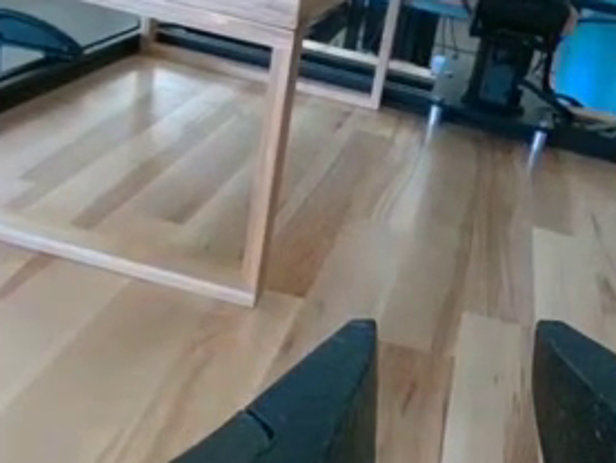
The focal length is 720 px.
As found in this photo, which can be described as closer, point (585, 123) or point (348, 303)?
point (348, 303)

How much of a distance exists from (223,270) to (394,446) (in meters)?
0.145

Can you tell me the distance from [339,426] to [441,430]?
27.4cm

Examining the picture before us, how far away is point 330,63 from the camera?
80.2 cm

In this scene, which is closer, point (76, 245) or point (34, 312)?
point (34, 312)

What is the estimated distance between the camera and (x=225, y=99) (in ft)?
2.241

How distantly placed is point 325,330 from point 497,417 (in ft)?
0.330

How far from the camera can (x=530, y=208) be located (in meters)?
0.567

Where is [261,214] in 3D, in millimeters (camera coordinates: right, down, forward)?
(-22, -8, 370)

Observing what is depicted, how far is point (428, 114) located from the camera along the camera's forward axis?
0.732 metres

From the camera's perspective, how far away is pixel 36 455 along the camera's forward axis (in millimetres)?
291

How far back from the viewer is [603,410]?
0.076m

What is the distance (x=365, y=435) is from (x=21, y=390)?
0.271m

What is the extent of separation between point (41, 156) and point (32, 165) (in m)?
0.015

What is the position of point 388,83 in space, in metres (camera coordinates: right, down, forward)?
(0.088, -0.158, 0.767)

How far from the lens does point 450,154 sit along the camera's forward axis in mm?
647

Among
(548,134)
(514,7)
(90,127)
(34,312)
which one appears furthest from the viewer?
(548,134)

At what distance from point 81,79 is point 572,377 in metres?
0.646

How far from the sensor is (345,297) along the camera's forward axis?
0.418 metres

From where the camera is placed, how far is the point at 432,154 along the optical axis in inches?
25.19

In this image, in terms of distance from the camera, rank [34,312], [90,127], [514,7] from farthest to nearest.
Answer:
[514,7]
[90,127]
[34,312]

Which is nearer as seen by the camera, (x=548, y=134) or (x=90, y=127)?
(x=90, y=127)

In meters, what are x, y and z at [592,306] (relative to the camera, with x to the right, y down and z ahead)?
(0.185, 0.048, 0.447)
